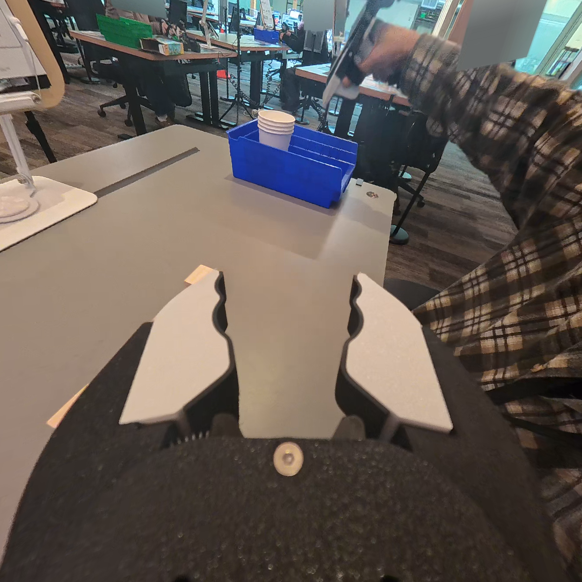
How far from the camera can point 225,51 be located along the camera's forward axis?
2.369 meters

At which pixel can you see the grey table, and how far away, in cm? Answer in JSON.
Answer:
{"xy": [157, 252], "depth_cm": 41.2}

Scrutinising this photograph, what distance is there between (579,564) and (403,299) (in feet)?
1.209

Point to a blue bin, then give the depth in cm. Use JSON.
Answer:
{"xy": [289, 171], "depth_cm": 56.9}

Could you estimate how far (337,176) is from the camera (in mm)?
535

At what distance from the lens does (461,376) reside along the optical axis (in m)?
0.072

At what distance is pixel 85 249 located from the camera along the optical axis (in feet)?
1.282

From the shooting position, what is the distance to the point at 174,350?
7.7cm

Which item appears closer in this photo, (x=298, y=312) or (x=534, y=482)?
(x=534, y=482)

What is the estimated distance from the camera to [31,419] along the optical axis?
0.235 metres

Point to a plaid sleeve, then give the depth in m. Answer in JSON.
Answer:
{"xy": [529, 164], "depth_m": 0.354}

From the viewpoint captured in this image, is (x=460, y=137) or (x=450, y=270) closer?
(x=460, y=137)

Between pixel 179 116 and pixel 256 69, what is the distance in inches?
54.41

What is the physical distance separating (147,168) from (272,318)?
0.527m

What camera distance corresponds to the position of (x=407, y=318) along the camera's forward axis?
0.305 ft

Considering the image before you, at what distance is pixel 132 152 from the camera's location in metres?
0.639

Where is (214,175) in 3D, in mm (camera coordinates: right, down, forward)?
(-196, -297, 628)

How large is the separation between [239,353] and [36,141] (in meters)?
3.086

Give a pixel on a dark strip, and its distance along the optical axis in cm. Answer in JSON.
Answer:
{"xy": [148, 171], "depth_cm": 58.4}

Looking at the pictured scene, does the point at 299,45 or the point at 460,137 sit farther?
the point at 299,45

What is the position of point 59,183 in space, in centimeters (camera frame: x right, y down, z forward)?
(-46.5, -21.5, 49.0)
